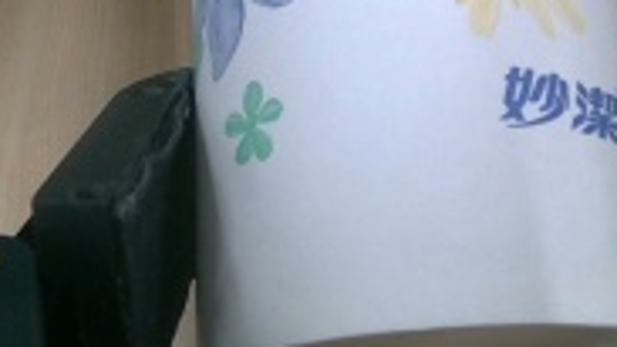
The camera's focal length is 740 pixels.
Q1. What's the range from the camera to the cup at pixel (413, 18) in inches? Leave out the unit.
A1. 2.9

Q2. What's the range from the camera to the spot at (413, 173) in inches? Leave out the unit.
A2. 2.7

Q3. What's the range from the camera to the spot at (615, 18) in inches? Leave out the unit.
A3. 3.2

